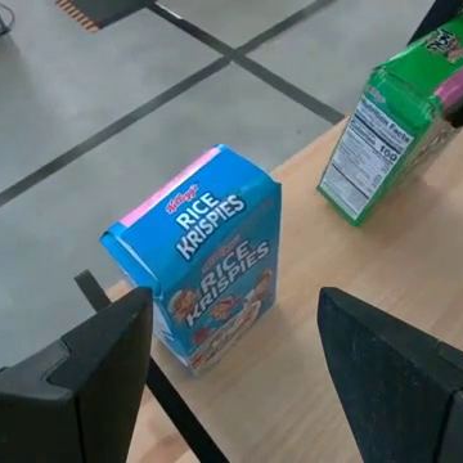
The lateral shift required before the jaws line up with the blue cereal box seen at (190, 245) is 1.5 centimetres to the left.
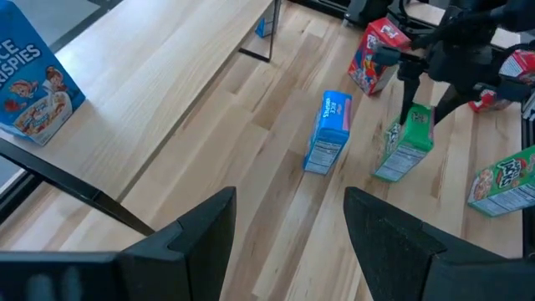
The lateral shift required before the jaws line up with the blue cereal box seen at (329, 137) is 7.0 centimetres to the right.
